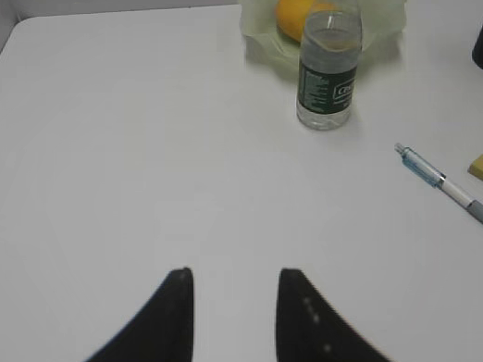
TCP to the bottle along tool axis (centimetres) = 34
alignment offset from the tool axis to the bottle (centimetres) = 10 right and 4 up
fingertips to the blue-and-grey click pen (centimetres) = 39
